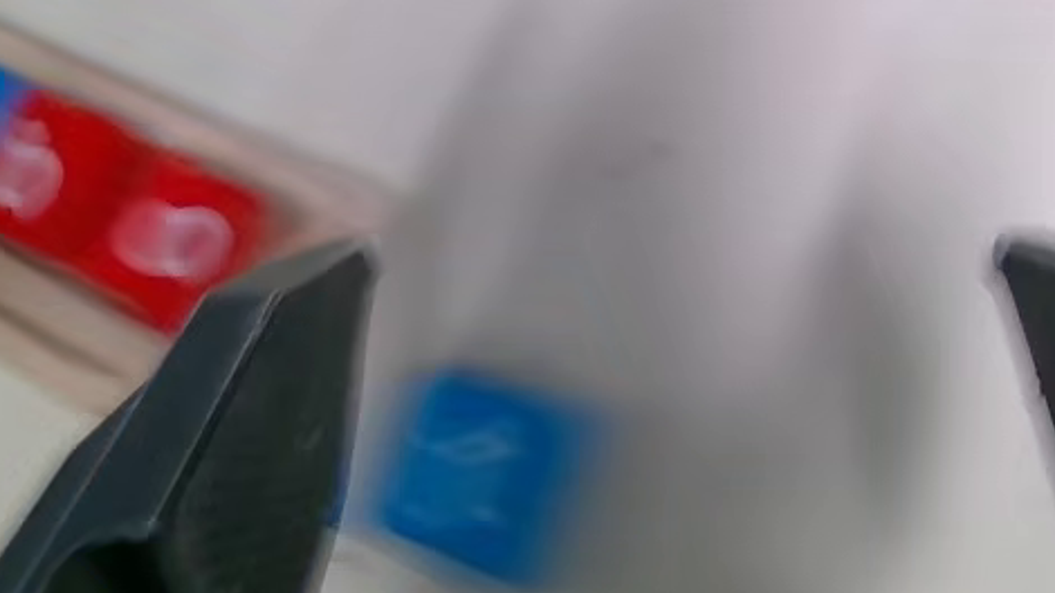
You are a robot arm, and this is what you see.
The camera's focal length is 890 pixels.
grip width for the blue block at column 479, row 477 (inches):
1.2
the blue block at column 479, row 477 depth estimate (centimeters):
14.1
